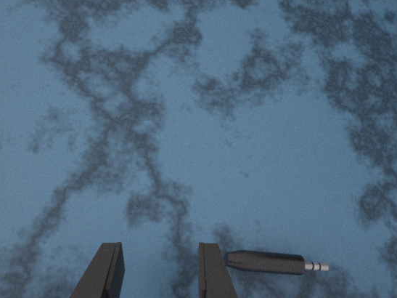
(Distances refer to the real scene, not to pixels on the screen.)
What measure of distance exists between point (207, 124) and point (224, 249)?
0.201 ft

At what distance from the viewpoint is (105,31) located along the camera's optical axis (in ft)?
0.554

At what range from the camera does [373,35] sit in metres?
0.208

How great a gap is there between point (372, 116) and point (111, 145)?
0.480ft

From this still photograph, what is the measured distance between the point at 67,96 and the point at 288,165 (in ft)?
0.376

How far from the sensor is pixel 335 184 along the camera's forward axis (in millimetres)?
174

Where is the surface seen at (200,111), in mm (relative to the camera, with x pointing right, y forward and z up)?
(1, 168, 19)

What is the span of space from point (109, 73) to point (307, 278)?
138 mm

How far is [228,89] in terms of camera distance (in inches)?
6.91

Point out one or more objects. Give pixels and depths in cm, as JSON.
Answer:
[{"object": "plug", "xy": [271, 262], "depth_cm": 14.5}]

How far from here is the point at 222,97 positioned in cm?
17.3

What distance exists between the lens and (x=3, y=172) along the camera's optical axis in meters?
0.140

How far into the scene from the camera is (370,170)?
0.594 ft

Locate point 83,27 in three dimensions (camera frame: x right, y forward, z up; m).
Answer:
(-0.058, 0.167, 0.061)

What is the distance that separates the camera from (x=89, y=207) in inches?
5.65
